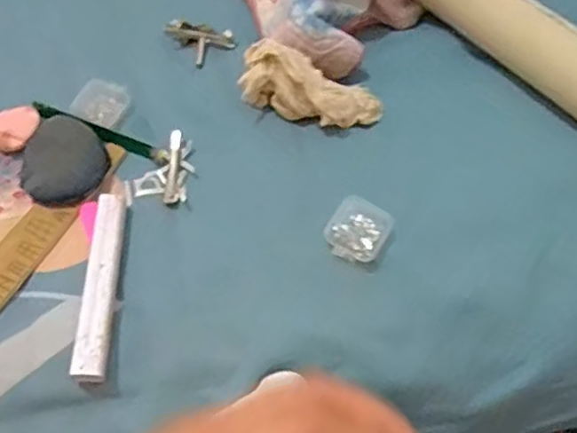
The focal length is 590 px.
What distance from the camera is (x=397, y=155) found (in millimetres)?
399

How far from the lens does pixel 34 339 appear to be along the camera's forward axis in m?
0.335

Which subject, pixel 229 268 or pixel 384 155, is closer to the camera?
pixel 229 268

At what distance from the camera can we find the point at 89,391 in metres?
0.333

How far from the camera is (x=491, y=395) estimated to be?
1.246 ft

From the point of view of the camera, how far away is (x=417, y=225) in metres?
0.376

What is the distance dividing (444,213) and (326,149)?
3.52 inches

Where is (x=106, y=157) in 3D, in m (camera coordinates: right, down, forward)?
(-0.121, -0.039, 0.393)

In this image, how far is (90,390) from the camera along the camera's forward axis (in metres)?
0.333

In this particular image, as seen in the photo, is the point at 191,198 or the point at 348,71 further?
the point at 348,71

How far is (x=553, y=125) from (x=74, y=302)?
0.339m

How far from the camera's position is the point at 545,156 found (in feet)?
1.319

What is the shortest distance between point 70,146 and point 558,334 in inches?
13.14

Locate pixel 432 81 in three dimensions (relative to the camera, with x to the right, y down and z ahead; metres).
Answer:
(0.108, -0.101, 0.443)

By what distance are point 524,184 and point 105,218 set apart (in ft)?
0.883

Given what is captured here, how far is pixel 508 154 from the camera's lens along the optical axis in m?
0.401

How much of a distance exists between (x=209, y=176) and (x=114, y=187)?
62mm

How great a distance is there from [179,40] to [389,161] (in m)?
0.196

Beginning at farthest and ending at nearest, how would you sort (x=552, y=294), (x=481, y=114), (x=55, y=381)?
1. (x=481, y=114)
2. (x=552, y=294)
3. (x=55, y=381)

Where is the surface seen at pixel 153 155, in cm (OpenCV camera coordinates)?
(-9.2, -4.1, 40.3)

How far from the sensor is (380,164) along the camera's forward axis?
396mm

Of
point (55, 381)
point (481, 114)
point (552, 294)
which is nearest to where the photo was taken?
point (55, 381)
